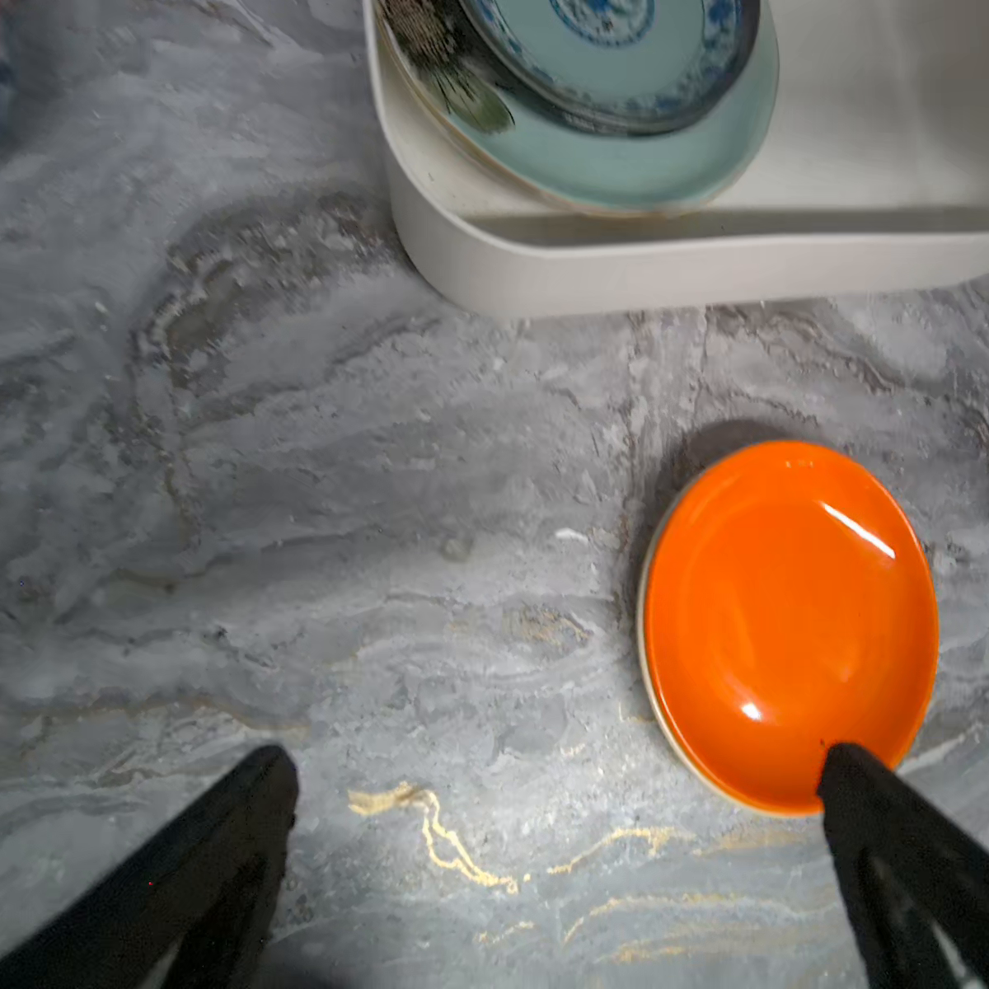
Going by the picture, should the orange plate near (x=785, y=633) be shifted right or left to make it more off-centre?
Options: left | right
right
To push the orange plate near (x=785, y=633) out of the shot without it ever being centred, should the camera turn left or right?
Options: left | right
left
